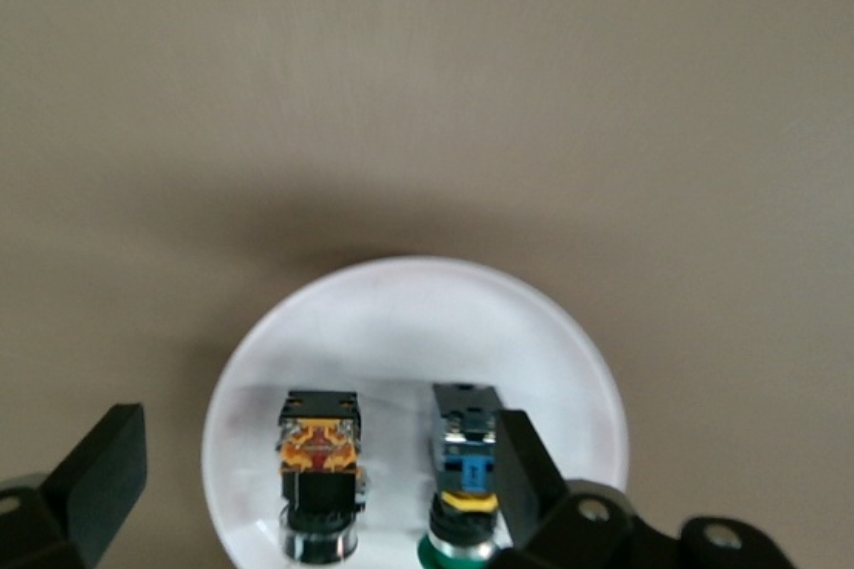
Robot, how far forward along the approach axis is the green-capped switch seen at <466, 489> from your fingertips? Answer in a sentence.
The axial distance from the jaws to the green-capped switch seen at <466, 489> is 71 millimetres.
Robot, how far forward along the approach axis is the orange switch seen at <319, 466> from your fingertips? Answer in a sentence.
The axial distance from the jaws to the orange switch seen at <319, 466> is 73 millimetres.
Robot, how far forward along the approach axis is the small white plate seen at <406, 313> from your fingertips? Answer in a sentence.
The axial distance from the jaws to the small white plate seen at <406, 313> is 103 millimetres.
How big is the sideways gap from the hand to the orange switch seen at <319, 466>, and which way? Answer in a sentence.
The left/right gap between the gripper fingers and the orange switch seen at <319, 466> measures 7 millimetres to the left.
Which side would I find the small white plate seen at <406, 313> on relative to my fingers, left or right? Answer in a sentence.
To bring the tool in line with the small white plate seen at <406, 313>, nudge it right.
Should the end effector go left or right so it's aligned with the green-capped switch seen at <466, 489>? Answer in a sentence.
In the photo, the green-capped switch seen at <466, 489> is found to the right of the gripper.
In the wrist camera, up or down from the end effector centerline, how far is the orange switch seen at <319, 466>? Answer in a sentence.
According to the wrist camera, the orange switch seen at <319, 466> sits relative to the claw's center line at 55 millimetres down.
